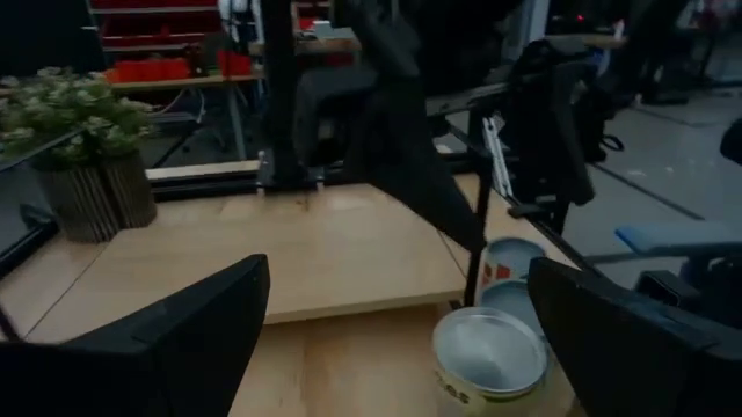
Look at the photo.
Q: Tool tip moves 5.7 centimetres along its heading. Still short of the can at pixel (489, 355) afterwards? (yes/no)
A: Yes.
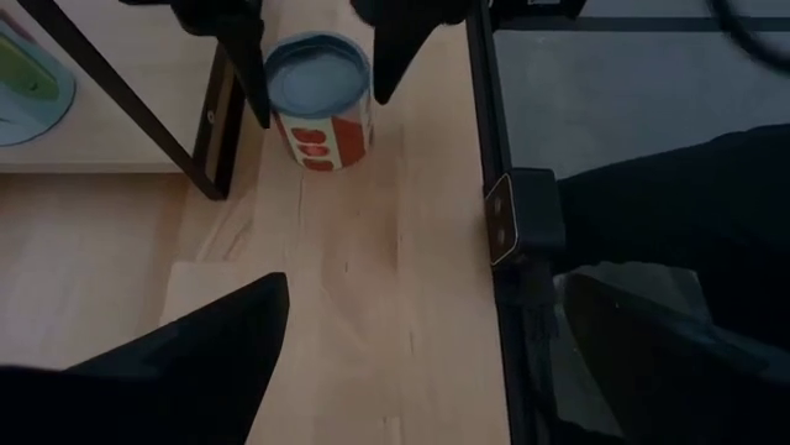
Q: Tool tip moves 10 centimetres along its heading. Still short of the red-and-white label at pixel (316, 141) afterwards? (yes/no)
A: Yes.
